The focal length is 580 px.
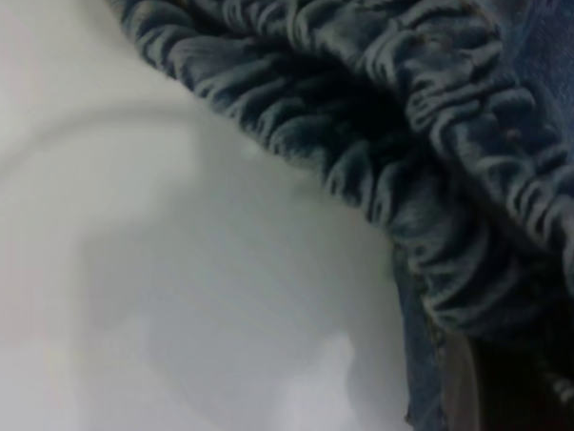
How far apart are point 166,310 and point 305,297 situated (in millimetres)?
40

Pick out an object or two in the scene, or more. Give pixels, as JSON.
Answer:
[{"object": "waistband", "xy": [401, 144]}]

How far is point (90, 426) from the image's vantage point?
16.3 cm

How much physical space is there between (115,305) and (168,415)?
0.04 meters

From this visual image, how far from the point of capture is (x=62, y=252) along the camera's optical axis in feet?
0.52

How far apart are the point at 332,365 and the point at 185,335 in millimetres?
44

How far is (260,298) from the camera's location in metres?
0.17

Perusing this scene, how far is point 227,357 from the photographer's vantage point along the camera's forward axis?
169mm

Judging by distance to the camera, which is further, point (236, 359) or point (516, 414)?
point (236, 359)

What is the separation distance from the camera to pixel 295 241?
0.17 meters

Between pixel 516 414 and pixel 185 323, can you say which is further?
pixel 185 323

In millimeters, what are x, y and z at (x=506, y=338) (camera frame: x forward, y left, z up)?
(107, -40, -23)

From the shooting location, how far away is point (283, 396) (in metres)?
0.17

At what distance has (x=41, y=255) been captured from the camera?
15.8 centimetres

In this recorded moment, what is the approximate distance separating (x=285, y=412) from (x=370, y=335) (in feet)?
0.11

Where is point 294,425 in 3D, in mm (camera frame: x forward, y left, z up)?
(172, -2, -62)

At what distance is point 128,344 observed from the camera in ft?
0.54
